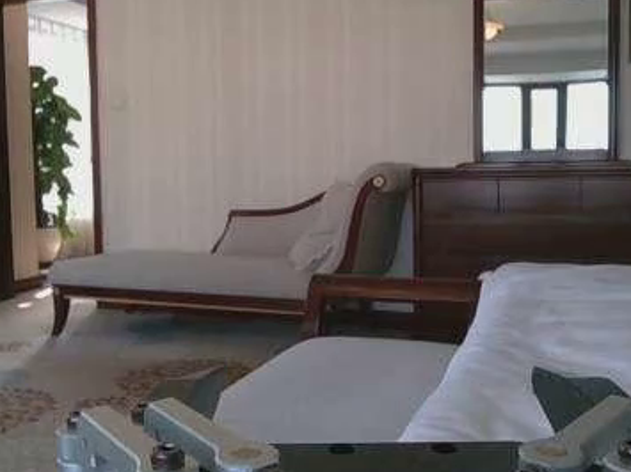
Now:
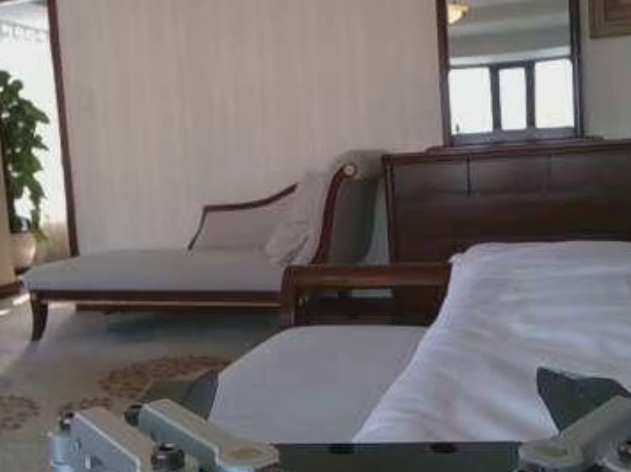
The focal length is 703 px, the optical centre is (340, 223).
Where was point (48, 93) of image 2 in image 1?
[83, 91]
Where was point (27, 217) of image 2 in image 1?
[54, 212]
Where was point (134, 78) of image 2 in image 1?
[167, 80]
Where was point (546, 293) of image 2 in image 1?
[584, 316]
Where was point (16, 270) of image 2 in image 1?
[41, 264]
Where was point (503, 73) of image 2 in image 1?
[536, 93]
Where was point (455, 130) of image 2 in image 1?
[487, 147]
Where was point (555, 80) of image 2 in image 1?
[590, 102]
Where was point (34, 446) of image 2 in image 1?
[49, 440]
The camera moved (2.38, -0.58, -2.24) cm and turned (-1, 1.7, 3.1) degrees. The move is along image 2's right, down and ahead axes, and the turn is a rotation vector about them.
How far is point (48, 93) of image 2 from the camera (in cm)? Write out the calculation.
Match in image 1: (83, 91)
Lens distortion: small
Without the rotation = (83, 91) rotated by (1, -1.7, -3.1) degrees = (51, 92)
Parallax in x = 51 − 48 = 3 px, too small to triangulate
Depth by eye ≈ 462.5 cm
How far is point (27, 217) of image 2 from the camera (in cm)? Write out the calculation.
Match in image 1: (54, 212)
Lens distortion: small
Without the rotation = (54, 212) rotated by (1, -1.7, -3.1) degrees = (29, 216)
Parallax in x = 29 − 27 = 2 px, too small to triangulate
Depth by eye ≈ 511.7 cm
